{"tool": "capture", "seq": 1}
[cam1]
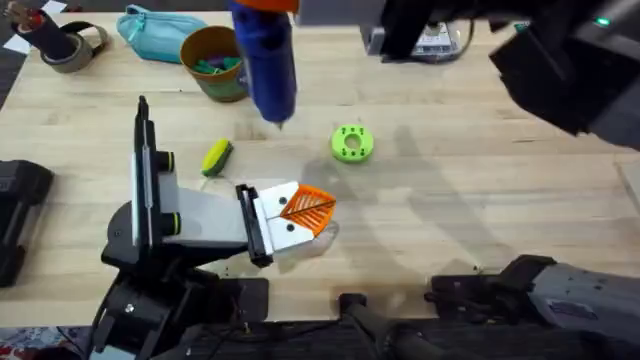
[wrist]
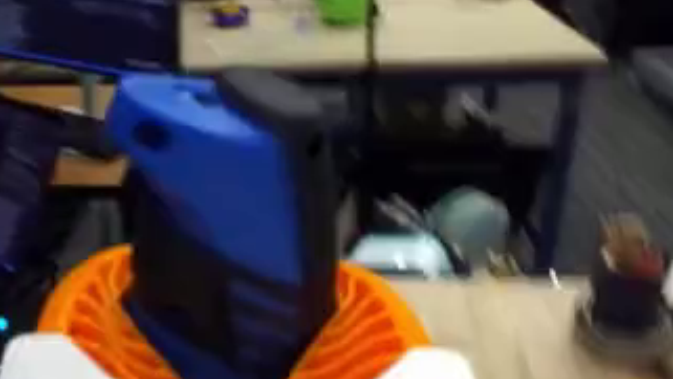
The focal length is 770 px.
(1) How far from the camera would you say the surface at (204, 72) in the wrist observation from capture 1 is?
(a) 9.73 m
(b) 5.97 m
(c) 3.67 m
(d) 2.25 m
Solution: d
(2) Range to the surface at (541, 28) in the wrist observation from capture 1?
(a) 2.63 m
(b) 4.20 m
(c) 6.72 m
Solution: a
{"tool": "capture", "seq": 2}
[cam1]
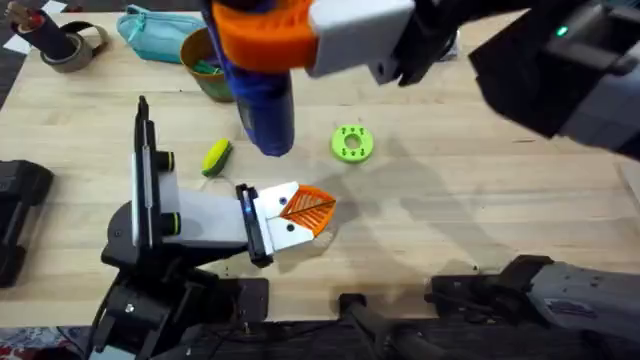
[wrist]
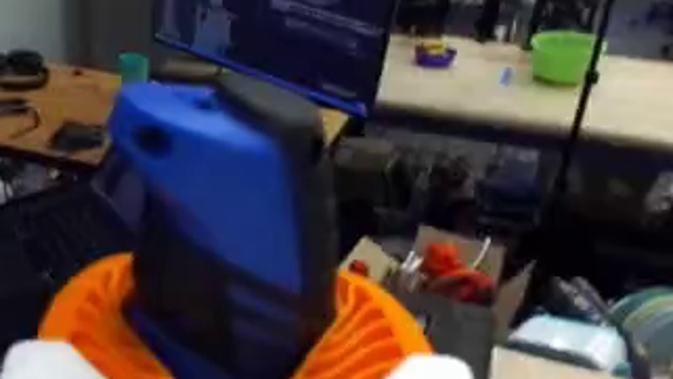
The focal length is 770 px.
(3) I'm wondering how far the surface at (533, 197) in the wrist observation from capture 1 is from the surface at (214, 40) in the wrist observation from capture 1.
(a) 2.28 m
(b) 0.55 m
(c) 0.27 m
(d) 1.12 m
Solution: d
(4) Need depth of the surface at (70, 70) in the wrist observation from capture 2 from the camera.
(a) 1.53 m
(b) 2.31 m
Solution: b
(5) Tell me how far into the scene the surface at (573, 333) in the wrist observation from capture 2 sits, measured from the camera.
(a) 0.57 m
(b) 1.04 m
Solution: b
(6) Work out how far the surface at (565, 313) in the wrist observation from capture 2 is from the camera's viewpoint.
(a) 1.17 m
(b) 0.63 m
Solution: a
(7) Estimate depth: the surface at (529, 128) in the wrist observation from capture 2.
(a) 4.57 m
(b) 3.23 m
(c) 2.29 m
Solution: c
